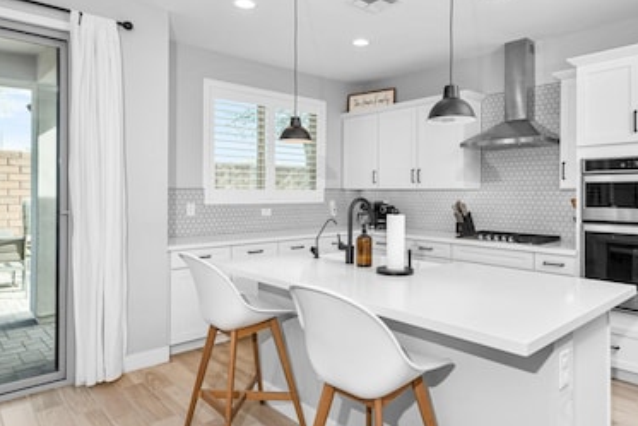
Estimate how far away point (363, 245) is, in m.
2.455
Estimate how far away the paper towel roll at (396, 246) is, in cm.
221.1
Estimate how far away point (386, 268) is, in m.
2.199
